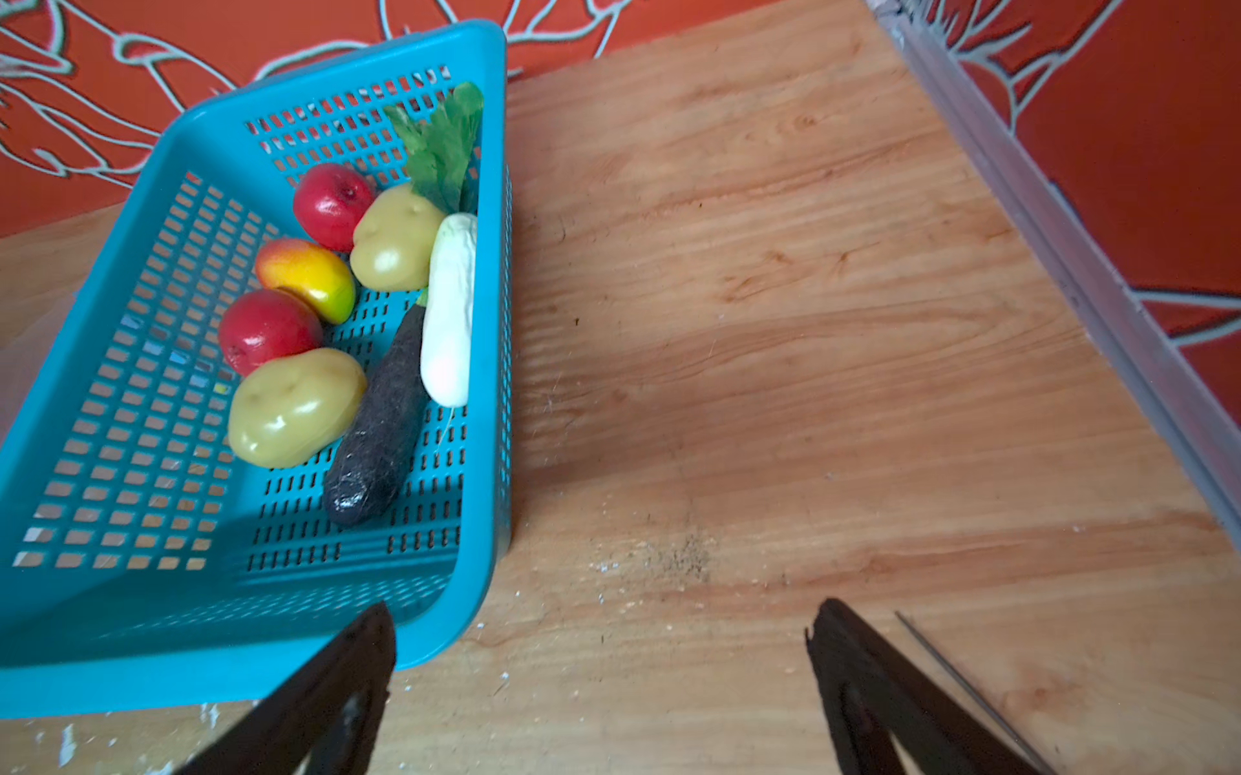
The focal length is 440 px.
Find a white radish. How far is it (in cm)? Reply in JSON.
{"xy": [450, 289], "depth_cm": 27.5}
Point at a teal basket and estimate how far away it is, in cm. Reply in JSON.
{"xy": [183, 577], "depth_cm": 26.1}
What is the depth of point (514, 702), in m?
0.22
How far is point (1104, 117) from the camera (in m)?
0.29
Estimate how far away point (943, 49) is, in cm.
40.8
